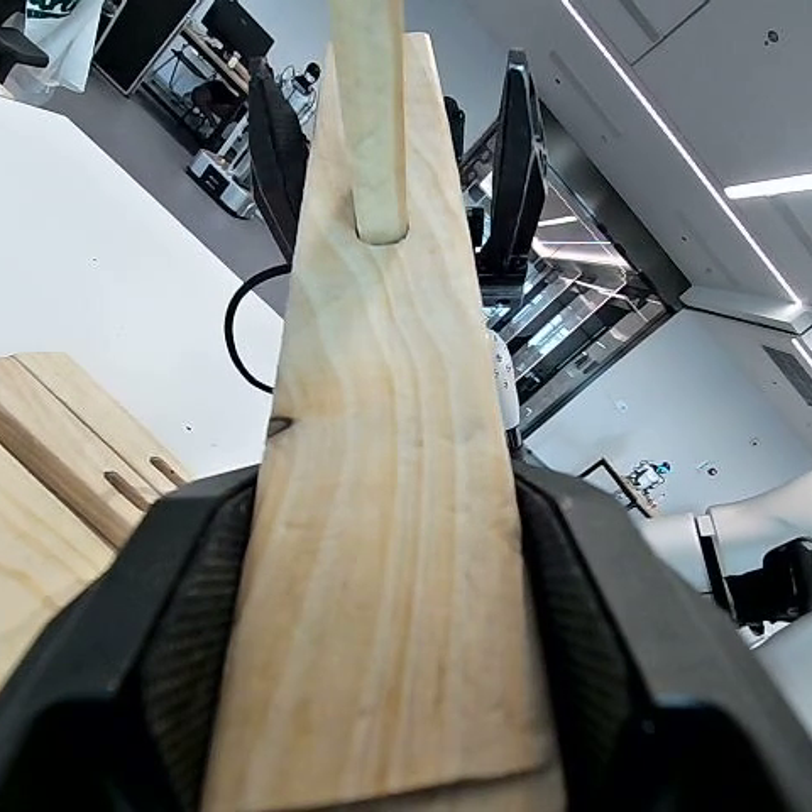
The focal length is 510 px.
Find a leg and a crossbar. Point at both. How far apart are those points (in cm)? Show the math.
Leg: pixel (388, 510), depth: about 8.2 cm
Crossbar: pixel (371, 102), depth: about 9.4 cm
Difference across the image: about 7.3 cm
Depth difference = 9.4 - 8.2 = 1.2 cm
Straight-line distance = sqrt(difference across the image^2 + depth difference^2) = sqrt(7.3^2 + 1.2^2) = 7.4 cm
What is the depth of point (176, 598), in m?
0.060
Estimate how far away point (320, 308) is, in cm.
10.7
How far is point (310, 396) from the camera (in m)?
0.095
